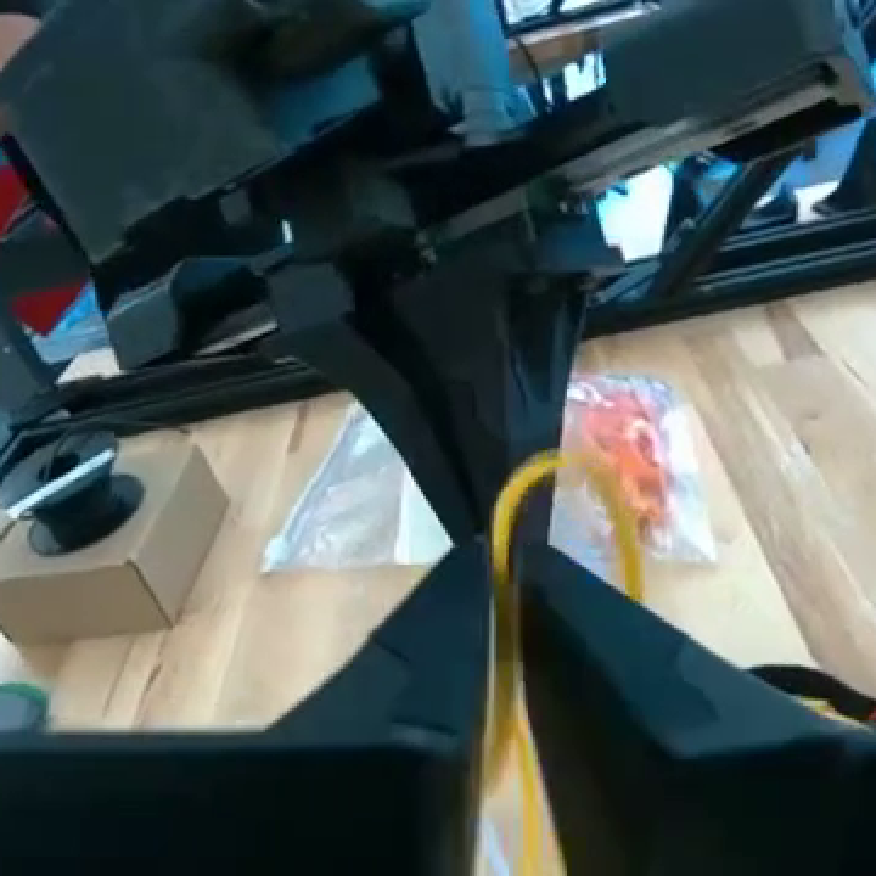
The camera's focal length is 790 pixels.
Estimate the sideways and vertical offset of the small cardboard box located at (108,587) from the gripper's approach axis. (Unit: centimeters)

left: 18.3, then down: 15.6

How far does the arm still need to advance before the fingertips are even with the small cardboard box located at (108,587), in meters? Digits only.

0.265

